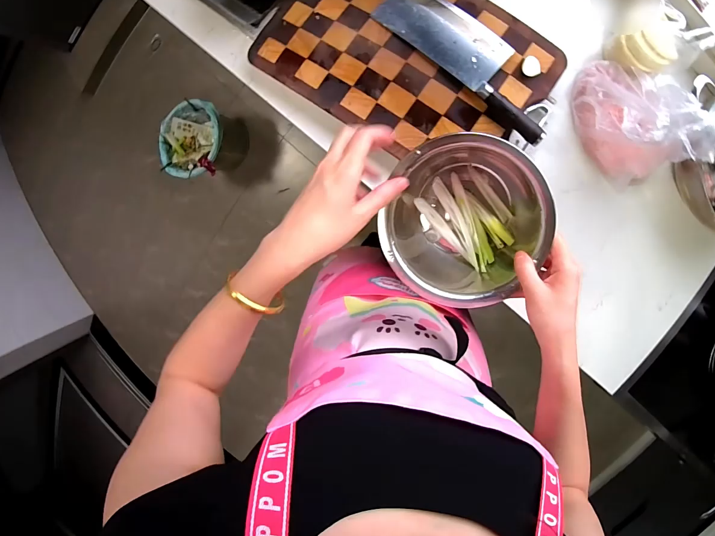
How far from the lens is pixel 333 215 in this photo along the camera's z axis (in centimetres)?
30.9

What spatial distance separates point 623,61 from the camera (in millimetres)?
373

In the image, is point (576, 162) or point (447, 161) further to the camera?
point (576, 162)

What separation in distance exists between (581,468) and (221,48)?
82.3cm

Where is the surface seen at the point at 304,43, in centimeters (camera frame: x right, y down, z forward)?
(-9.2, -33.8, 48.7)

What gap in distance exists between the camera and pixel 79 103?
3.818ft

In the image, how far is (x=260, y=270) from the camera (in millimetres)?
321

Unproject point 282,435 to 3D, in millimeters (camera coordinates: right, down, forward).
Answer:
(-53, 112, 227)

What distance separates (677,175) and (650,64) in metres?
0.195

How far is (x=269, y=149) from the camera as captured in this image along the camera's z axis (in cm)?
126.5

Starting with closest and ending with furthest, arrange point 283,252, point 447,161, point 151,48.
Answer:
1. point 283,252
2. point 447,161
3. point 151,48

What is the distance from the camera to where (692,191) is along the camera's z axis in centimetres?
39.8

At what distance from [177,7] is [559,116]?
728 millimetres

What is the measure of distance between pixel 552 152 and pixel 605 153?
0.085 meters

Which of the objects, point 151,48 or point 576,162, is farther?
point 151,48

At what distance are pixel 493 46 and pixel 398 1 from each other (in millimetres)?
161

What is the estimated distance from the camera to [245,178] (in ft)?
4.149

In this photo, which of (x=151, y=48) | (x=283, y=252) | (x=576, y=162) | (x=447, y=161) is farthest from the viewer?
(x=151, y=48)

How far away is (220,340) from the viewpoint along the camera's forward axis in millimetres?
328

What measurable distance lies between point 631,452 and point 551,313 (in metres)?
1.507

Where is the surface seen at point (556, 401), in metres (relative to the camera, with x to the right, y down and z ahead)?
(0.197, 0.143, 0.322)

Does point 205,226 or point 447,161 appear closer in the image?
point 447,161

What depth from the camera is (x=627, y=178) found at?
0.433 metres
